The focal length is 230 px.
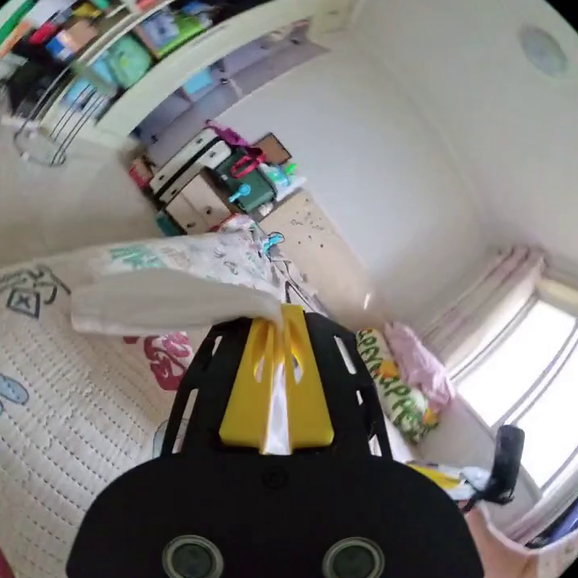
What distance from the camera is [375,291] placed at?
3453 millimetres

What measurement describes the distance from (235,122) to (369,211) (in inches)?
92.36

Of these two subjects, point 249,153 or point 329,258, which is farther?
point 329,258

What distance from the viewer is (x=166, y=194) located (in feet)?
7.940

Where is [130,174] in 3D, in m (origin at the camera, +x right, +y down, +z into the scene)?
(-2.016, -1.501, 2.261)

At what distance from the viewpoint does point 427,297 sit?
11.505 ft

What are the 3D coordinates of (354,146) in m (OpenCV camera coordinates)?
(0.974, -2.088, 2.874)

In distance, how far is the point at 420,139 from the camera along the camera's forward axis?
281.3 centimetres

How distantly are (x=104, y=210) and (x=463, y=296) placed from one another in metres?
4.932

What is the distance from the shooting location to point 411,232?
324.1cm

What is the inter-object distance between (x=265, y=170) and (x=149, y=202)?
1.486 metres

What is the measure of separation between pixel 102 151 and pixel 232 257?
266.4 centimetres

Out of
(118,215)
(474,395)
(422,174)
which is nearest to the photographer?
(118,215)

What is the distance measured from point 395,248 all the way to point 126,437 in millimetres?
3717

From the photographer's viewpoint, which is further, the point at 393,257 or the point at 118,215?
the point at 393,257

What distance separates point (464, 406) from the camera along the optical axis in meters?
2.047

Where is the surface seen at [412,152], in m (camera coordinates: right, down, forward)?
(1.951, -2.161, 2.885)

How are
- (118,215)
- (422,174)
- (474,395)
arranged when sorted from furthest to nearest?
1. (422,174)
2. (474,395)
3. (118,215)

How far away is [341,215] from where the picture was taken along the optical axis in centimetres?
314.4

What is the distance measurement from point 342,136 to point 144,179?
108.96 inches

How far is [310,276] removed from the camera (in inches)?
128.59

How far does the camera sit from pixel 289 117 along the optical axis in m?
2.716

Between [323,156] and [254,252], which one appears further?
[323,156]
